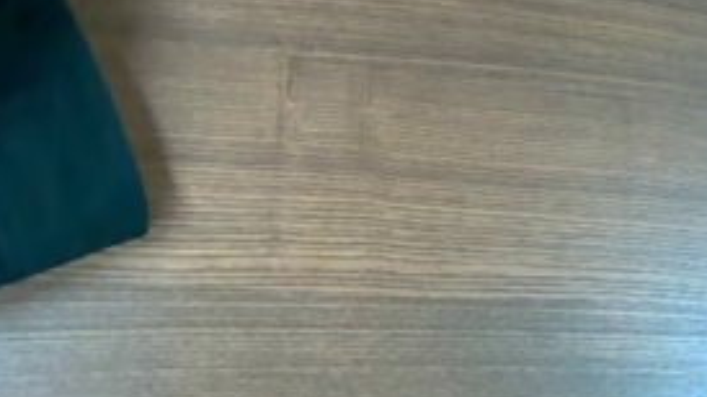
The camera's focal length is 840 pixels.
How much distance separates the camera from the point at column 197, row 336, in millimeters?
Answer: Depth: 340 millimeters.
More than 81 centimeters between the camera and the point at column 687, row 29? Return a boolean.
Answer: false
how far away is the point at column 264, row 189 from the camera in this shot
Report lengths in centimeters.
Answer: 35.7 centimeters from the camera.
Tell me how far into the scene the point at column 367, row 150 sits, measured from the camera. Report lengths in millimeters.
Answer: 370 millimeters or so.
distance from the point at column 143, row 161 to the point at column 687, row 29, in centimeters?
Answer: ~27.7 centimeters
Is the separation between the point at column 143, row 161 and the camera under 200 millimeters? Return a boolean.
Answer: false
